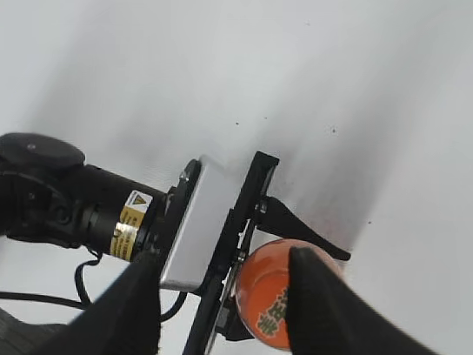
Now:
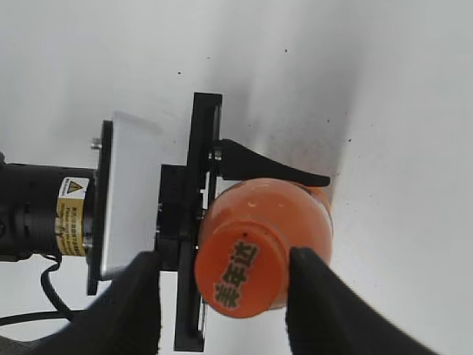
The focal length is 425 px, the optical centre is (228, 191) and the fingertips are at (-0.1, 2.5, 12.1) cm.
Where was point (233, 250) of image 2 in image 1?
[282, 293]
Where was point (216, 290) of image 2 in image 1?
[260, 319]
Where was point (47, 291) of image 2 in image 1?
[78, 282]
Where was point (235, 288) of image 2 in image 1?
[275, 321]
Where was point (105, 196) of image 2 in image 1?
[178, 221]
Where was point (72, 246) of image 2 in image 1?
[122, 249]
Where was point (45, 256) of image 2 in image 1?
[90, 250]
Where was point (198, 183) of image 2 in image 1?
[239, 227]
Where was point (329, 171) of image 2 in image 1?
[346, 244]
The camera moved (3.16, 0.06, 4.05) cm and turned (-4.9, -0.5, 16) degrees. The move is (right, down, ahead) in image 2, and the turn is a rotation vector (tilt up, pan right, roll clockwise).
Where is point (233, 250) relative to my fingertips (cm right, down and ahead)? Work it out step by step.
Match in image 1: (282, 293)
Lens distortion: small
With the camera's turn undone = (282, 293) rotated by (4.9, 0.5, -16) degrees = (306, 237)
Parallax in x = 306 − 233 = 73 px
Pixels from centre = 306 − 228 = 78 px
Depth = (focal length × move right − pixels from centre × move ahead) ÷ parallax = (425 × 3.16 − 78 × 4.05) ÷ 73 = (1343 − 315.9) ÷ 73 = 1027.1 ÷ 73 = 14.1 cm
Right of the camera = (x − centre x) × depth ÷ focal length = (233 − 228) × 14.1 ÷ 425 = 0.2 cm
Down from the camera = (y − centre y) × depth ÷ focal length = (250 − 191) × 14.1 ÷ 425 = 2.0 cm
Offset = (right, down, depth) − fingertips = (0.2, 2.0, 14.1) − (-0.1, 2.5, 12.1) = (0.3, -0.5, 2.0) cm
Would closing now pinch that exact spot? no
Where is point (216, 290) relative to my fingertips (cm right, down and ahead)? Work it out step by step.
Match in image 1: (260, 319)
Lens distortion: small
With the camera's turn undone = (260, 319) rotated by (4.9, 0.5, -16) degrees = (291, 267)
Parallax in x = 291 − 216 = 75 px
Pixels from centre = 291 − 228 = 63 px
Depth = (focal length × move right − pixels from centre × move ahead) ÷ parallax = (425 × 3.16 − 63 × 4.05) ÷ 75 = (1343 − 255.15) ÷ 75 = 1087.85 ÷ 75 = 14.5 cm
Right of the camera = (x − centre x) × depth ÷ focal length = (216 − 228) × 14.5 ÷ 425 = -0.4 cm
Down from the camera = (y − centre y) × depth ÷ focal length = (290 − 191) × 14.5 ÷ 425 = 3.4 cm
Offset = (right, down, depth) − fingertips = (-0.4, 3.4, 14.5) − (-0.1, 2.5, 12.1) = (-0.3, 0.9, 2.4) cm
Would closing now pinch that exact spot? no
